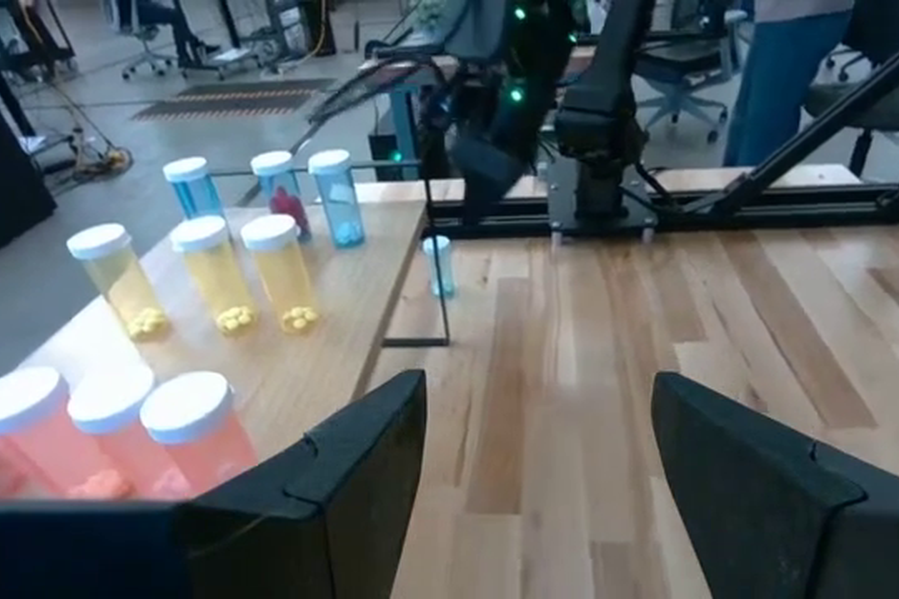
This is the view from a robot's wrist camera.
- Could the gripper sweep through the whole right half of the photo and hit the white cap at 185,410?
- No
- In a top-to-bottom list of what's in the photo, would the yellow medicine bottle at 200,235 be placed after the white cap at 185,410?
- No
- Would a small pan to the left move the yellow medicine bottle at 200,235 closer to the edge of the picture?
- No
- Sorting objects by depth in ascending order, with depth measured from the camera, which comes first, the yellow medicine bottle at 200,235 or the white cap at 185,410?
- The white cap
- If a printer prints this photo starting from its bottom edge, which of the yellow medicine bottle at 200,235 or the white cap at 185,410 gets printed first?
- The white cap
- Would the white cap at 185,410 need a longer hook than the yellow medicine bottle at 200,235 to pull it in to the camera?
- No
